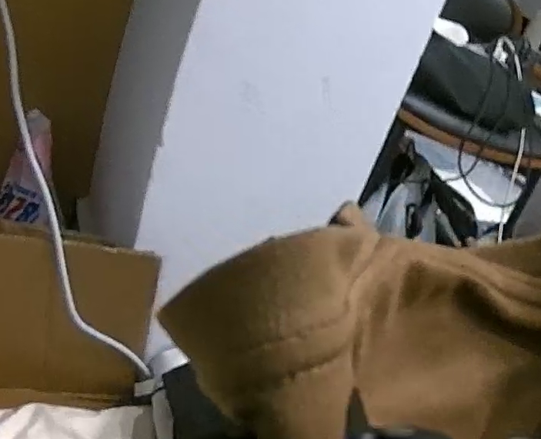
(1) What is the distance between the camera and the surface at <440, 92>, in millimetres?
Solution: Estimated at 704 mm.
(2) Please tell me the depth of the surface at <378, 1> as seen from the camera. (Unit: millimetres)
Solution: Looks like 464 mm.
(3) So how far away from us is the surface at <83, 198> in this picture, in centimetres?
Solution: Estimated at 84.0 cm.
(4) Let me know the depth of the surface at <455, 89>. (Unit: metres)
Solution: I'd say 0.699 m.
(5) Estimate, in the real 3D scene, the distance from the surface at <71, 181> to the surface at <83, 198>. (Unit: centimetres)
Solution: Close to 3.6 cm.
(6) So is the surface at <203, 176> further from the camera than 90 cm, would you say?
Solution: Nope
